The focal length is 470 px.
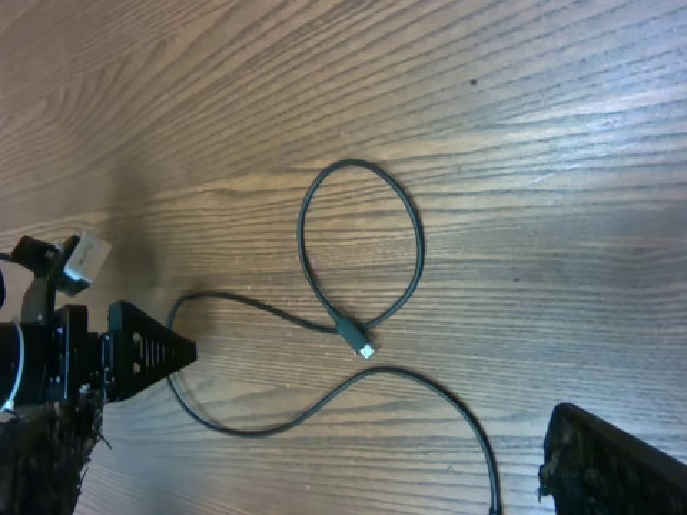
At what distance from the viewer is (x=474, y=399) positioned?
28.3 cm

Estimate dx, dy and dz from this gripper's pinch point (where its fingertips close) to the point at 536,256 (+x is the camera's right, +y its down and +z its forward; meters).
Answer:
(0.107, -0.035, 0.157)

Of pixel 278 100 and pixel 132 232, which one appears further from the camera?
pixel 132 232

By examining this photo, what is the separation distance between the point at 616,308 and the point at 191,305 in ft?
1.016

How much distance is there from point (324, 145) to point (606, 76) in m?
0.159

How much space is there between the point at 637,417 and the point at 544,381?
45 millimetres

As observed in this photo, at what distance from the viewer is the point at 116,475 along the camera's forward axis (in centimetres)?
49.9

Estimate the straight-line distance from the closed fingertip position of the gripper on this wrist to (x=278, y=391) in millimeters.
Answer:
278

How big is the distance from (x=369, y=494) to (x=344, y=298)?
144 mm

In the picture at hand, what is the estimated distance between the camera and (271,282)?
0.345 metres

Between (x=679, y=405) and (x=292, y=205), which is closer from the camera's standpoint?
(x=679, y=405)

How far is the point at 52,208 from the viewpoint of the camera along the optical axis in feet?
1.571

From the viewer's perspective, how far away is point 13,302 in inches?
21.87

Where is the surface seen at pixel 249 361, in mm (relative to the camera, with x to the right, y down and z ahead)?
(-75, 83, 370)

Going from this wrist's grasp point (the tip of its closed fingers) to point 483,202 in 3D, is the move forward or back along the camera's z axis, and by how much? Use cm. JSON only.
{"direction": "forward", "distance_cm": 16.6}

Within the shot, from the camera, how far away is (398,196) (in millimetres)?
285

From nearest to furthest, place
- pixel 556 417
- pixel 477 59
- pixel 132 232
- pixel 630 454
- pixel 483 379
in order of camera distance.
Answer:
pixel 630 454 < pixel 556 417 < pixel 477 59 < pixel 483 379 < pixel 132 232

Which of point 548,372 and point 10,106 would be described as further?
point 10,106

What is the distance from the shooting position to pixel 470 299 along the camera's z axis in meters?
0.273

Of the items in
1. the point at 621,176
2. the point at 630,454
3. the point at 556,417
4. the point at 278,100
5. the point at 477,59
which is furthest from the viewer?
the point at 278,100

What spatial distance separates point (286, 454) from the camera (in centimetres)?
36.7

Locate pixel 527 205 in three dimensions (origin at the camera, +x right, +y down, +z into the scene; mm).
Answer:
(97, -28, 250)

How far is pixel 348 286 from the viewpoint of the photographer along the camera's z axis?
1.028 feet

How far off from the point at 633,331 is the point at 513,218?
80 millimetres

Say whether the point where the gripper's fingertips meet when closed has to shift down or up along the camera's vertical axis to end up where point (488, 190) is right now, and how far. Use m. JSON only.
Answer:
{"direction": "up", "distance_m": 0.071}

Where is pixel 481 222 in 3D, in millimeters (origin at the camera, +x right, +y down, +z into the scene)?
(77, -20, 264)

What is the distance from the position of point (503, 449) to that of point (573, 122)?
188 millimetres
